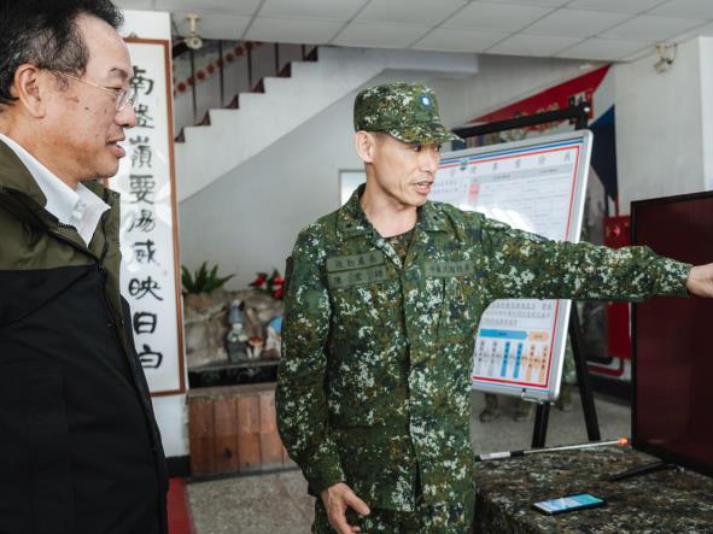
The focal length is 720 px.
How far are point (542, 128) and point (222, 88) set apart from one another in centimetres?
330

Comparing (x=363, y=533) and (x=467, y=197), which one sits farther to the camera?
(x=467, y=197)

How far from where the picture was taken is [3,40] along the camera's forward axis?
1.13 meters

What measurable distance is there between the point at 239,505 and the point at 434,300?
253 cm

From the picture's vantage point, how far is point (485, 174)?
2207 mm

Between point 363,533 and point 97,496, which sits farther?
point 363,533

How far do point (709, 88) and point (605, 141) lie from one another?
41.3 inches

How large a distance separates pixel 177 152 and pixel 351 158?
2.26 meters

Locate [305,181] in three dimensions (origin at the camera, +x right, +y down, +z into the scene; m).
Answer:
(-0.52, -0.91, 7.74)

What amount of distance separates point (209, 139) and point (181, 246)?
68.8 inches

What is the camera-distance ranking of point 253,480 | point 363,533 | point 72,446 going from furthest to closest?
1. point 253,480
2. point 363,533
3. point 72,446

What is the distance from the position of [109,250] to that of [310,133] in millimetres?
6662

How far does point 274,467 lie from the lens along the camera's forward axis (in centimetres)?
418

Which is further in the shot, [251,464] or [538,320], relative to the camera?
[251,464]

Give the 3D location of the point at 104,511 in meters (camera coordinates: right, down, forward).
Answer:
(-0.36, 0.36, 1.09)

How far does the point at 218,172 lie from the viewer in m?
6.10

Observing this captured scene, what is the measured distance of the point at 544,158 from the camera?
2.02 meters

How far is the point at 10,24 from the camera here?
3.70 feet

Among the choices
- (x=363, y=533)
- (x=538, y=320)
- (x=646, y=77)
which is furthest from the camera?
(x=646, y=77)

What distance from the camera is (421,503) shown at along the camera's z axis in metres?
1.34

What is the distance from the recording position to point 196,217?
7.51 m

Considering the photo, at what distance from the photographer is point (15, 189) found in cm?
104

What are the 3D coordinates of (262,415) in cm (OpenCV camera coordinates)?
(-52, 84, 414)
